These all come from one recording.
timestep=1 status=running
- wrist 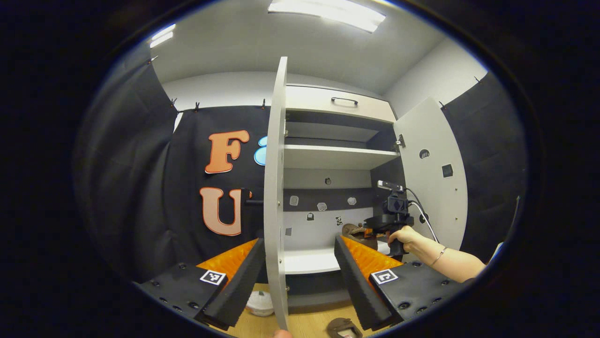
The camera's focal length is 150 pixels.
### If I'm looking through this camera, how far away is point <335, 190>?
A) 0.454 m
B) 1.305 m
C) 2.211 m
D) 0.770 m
D

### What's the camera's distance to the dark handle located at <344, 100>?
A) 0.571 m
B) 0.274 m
A

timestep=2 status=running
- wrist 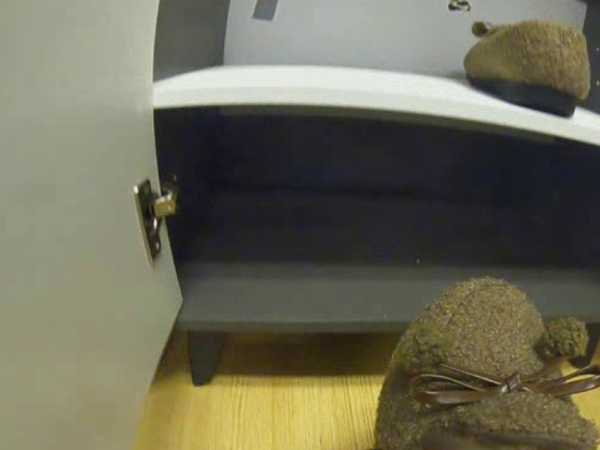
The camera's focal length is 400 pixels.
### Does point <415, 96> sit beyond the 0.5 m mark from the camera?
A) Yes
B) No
B

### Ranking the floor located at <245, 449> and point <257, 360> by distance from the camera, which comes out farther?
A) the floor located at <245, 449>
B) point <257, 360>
B

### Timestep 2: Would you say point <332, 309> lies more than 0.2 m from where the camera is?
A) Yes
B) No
A

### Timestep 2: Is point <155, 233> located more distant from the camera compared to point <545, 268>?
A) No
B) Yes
A

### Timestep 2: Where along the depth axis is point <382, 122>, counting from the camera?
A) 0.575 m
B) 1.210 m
A

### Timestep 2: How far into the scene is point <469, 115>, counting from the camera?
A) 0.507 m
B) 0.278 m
B

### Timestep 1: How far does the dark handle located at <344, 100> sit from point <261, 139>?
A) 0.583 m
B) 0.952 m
A

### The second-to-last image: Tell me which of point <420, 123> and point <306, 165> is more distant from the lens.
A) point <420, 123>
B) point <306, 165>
B

